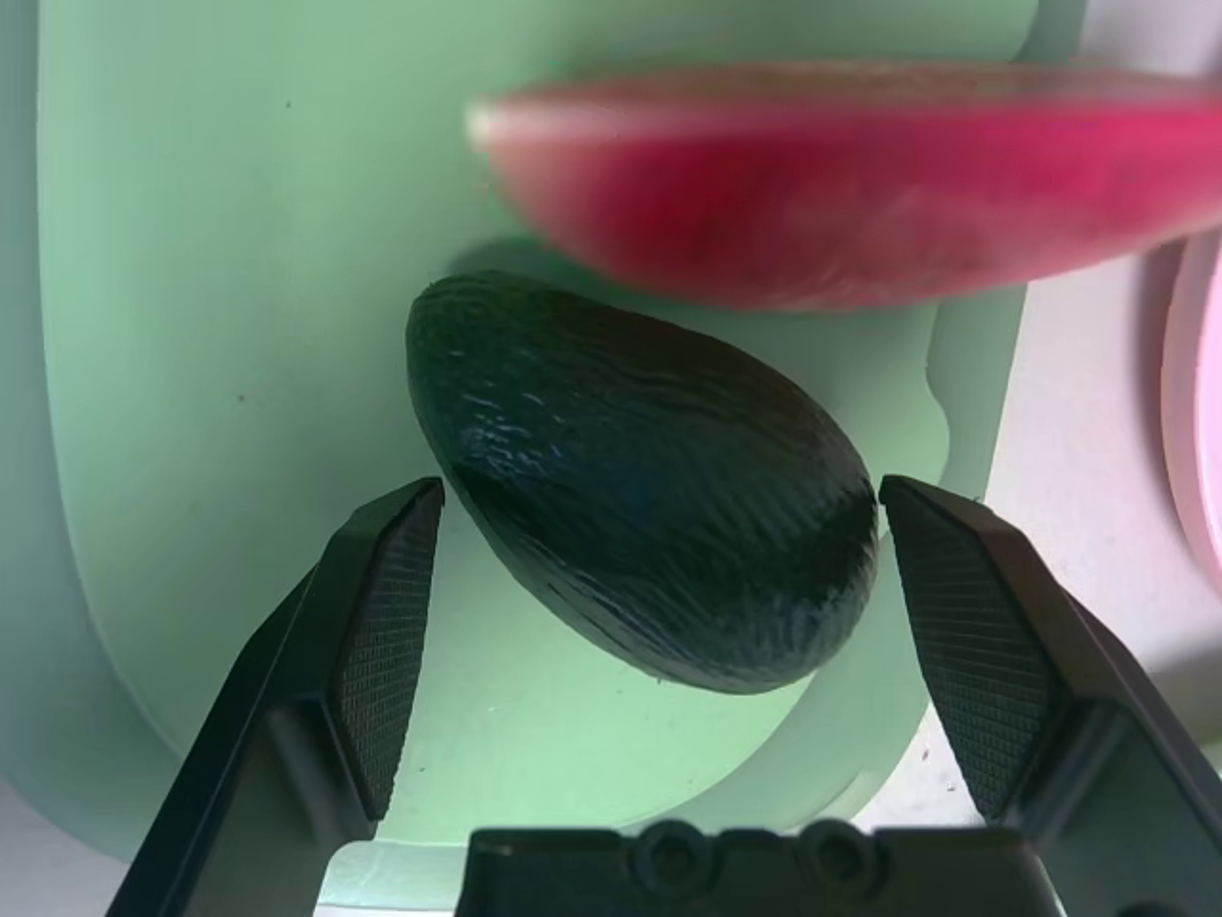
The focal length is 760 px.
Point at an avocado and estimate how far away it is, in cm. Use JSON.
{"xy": [652, 478], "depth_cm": 11.1}
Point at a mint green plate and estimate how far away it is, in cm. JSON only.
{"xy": [260, 180], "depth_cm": 14.4}
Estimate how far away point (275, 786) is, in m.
0.075
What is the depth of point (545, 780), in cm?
17.1
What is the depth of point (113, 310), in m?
0.144
